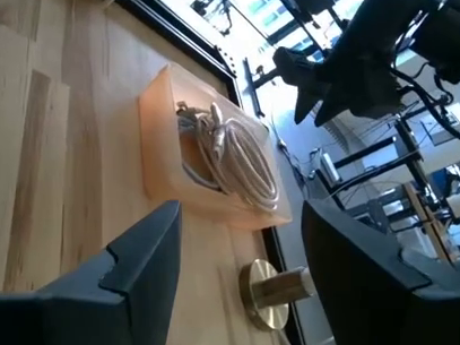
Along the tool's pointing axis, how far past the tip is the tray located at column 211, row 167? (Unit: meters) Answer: It's 0.357 meters.
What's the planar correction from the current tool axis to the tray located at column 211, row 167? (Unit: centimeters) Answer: Go 1.4 centimeters to the left and 13.7 centimeters down.
